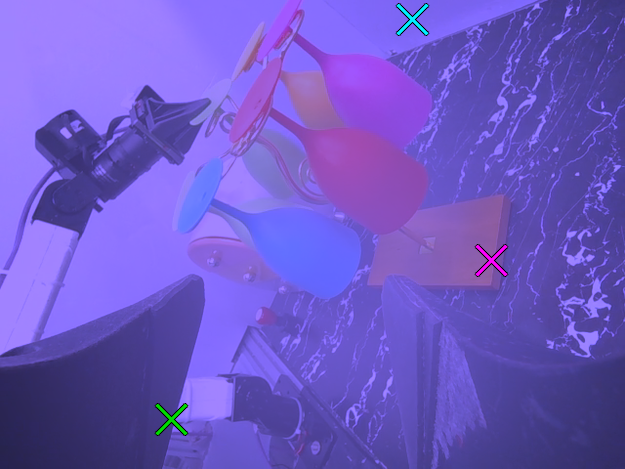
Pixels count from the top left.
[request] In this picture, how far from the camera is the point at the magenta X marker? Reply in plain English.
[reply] Approximately 44.7cm.
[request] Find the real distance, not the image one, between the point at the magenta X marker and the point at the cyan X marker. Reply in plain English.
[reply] Somewhere around 57.5cm.
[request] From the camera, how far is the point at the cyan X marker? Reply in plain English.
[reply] That's 77.6cm.
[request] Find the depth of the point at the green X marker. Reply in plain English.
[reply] 11.1cm.
